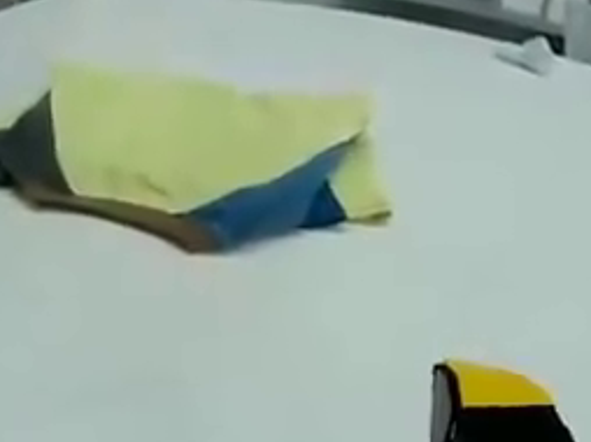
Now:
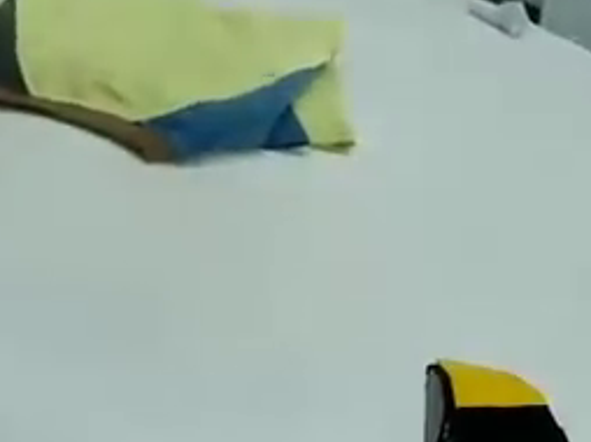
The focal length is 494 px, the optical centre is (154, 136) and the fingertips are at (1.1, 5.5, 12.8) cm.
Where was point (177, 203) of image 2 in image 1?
[221, 292]
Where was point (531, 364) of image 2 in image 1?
[550, 378]
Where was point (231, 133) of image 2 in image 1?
[270, 217]
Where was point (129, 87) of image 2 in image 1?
[167, 180]
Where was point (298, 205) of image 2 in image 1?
[340, 282]
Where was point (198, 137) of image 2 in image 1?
[237, 224]
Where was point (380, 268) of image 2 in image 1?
[423, 334]
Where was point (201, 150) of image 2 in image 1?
[241, 236]
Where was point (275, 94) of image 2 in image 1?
[311, 172]
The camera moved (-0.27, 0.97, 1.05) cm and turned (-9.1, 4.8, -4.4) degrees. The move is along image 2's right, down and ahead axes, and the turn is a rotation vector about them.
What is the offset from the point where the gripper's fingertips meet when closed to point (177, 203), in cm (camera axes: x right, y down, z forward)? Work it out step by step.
In image 1: (221, 292)
Lens distortion: small
Without the rotation = (221, 292) rotated by (9.1, -4.8, 4.4) degrees = (169, 211)
Disparity in x = 169 - 177 = -8 px, too small to triangulate
Depth by eye ≈ 27.8 cm
Right of the camera = (x - centre x) * depth / focal length = (177 - 154) * 27.8 / 494 = 1.3 cm
Down from the camera = (y - centre y) * depth / focal length = (203 - 136) * 27.8 / 494 = 3.8 cm
Offset = (right, down, depth) - fingertips = (1.3, 3.8, 27.8) - (1.1, 5.5, 12.8) = (0.2, -1.7, 15.0) cm
Would closing now pinch that exact spot? no
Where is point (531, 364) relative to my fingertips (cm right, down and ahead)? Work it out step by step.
In image 1: (550, 378)
Lens distortion: too large to triangulate
Depth by eye ≈ 19.3 cm
Right of the camera ≈ 21.1 cm
Down from the camera ≈ 12.7 cm
Offset = (right, down, depth) - fingertips = (21.1, 12.7, 19.3) - (1.1, 5.5, 12.8) = (20.0, 7.2, 6.5) cm
Would closing now pinch that exact spot? no
